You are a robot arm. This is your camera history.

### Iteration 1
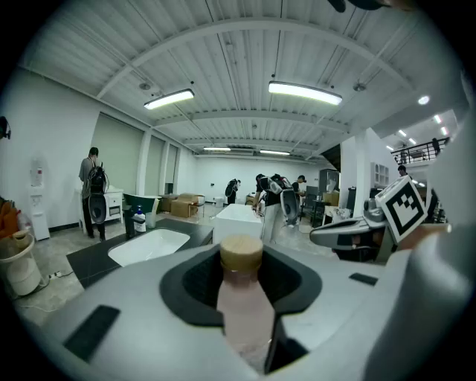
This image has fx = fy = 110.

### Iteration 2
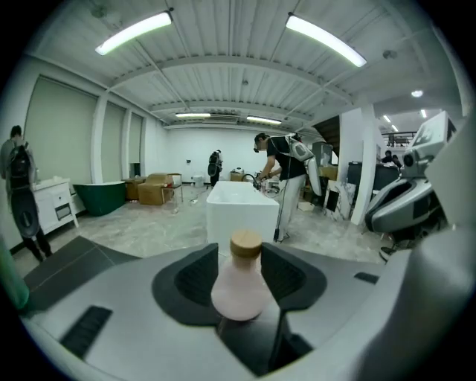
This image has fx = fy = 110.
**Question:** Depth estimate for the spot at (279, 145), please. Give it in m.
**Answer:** Roughly 1.07 metres

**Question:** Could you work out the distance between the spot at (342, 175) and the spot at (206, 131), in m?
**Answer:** Roughly 4.85 metres

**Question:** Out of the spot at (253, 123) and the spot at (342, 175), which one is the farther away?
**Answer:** The spot at (253, 123)

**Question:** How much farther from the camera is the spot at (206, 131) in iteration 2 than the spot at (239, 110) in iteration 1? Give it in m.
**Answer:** 1.96 metres

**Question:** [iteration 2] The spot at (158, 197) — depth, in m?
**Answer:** Roughly 2.10 metres

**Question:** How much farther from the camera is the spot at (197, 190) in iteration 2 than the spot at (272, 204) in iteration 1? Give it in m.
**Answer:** 2.11 metres

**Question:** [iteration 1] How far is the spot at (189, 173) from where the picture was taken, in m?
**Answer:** Roughly 4.99 metres

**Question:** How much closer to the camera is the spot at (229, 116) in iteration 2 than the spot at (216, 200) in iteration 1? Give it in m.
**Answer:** 1.59 metres

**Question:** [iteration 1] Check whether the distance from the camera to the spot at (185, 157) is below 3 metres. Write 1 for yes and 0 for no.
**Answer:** 0

